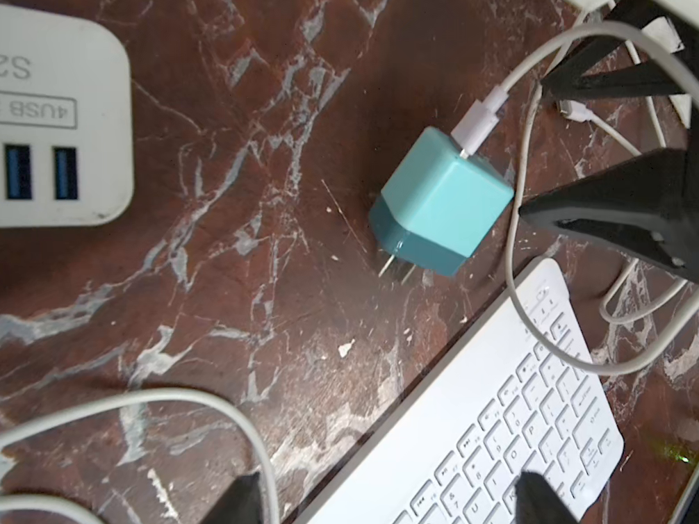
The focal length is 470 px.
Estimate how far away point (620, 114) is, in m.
0.31
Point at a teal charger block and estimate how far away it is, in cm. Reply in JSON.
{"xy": [445, 196], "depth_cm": 17.4}
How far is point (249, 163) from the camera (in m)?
0.17
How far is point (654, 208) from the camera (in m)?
0.14
